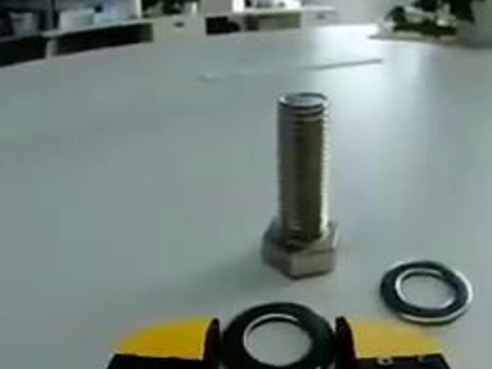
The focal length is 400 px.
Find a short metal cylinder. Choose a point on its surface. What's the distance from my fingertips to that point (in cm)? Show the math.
Where the fingertips would meet: pixel (263, 296), depth ≈ 12.4 cm
Short metal cylinder: pixel (301, 110), depth ≈ 12.9 cm
Forward = object depth - fingertip depth = 12.9 - 12.4 = 0.5 cm
Right of the fingertips ≈ 1.3 cm
Down from the fingertips ≈ -6.1 cm
Total distance = √(forward² + right² + down²) = √(0.5² + 1.3² + (-6.1)²) = 6.3 cm
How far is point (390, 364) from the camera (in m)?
0.080
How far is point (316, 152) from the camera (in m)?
0.134
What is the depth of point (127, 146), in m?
0.281
